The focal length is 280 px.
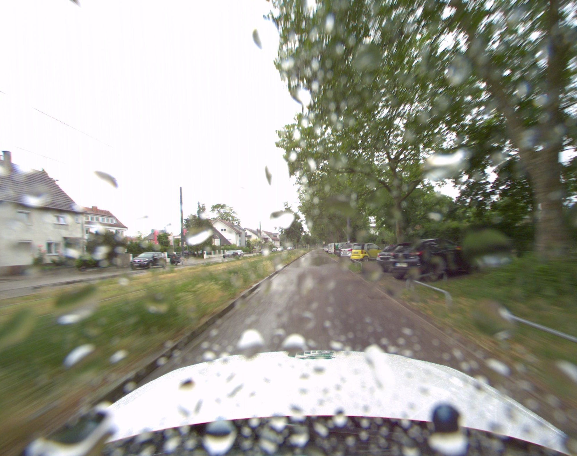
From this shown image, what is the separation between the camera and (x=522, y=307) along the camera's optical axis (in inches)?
215

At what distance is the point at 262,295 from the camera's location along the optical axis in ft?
28.1

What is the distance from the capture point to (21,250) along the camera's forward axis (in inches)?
1031

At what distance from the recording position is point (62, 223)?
30.3 metres

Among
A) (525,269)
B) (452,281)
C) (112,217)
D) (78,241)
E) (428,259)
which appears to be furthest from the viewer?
(112,217)

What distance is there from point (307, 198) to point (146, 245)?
23.4 meters

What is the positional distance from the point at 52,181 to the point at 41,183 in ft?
6.32

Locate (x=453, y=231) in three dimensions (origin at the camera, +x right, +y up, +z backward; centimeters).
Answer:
(1060, -24, -1738)

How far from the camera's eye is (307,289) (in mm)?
9522

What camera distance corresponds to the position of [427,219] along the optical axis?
25.1m

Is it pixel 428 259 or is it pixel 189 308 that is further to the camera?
pixel 428 259

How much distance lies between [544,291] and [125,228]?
258 feet

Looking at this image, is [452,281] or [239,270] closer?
[452,281]

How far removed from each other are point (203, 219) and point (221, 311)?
51.3 metres

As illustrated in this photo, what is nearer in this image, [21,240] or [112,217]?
[21,240]

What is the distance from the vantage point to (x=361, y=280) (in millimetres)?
11637

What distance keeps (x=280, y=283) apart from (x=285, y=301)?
3.70 meters

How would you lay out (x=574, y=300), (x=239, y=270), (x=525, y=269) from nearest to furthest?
(x=574, y=300) → (x=525, y=269) → (x=239, y=270)

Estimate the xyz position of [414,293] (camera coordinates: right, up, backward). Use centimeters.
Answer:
(340, -174, -729)

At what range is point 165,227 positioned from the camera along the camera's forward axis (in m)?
43.0

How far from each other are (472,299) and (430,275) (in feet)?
14.0

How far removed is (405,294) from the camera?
747cm

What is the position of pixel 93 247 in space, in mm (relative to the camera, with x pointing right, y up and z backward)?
(-18276, -1930, -27904)
